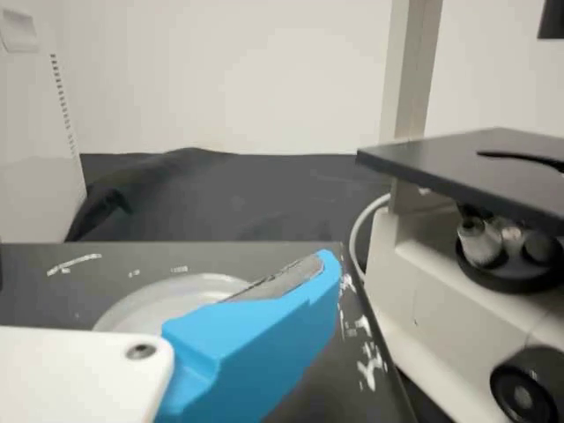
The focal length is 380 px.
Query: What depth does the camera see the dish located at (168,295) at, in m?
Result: 0.217
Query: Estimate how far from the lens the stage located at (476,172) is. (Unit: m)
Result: 0.256
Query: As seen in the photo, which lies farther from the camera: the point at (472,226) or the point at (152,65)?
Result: point at (152,65)
